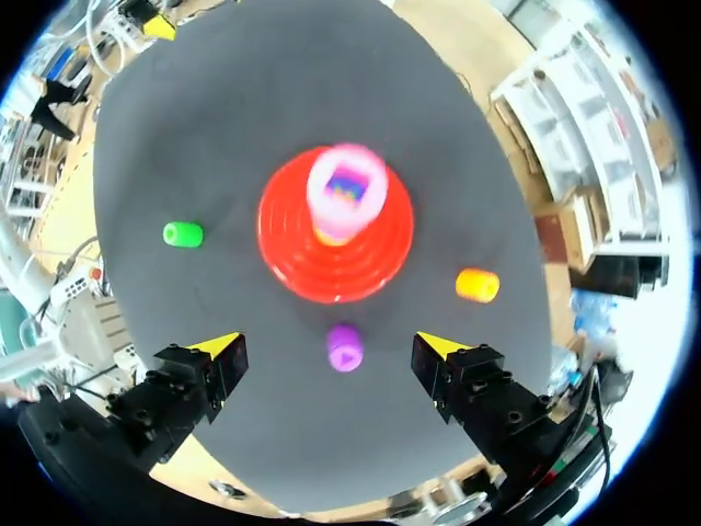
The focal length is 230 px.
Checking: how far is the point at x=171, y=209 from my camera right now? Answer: around 254 millimeters
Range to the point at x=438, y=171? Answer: around 261 millimeters
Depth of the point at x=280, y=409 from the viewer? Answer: around 271 millimeters
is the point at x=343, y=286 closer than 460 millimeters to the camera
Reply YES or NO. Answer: YES
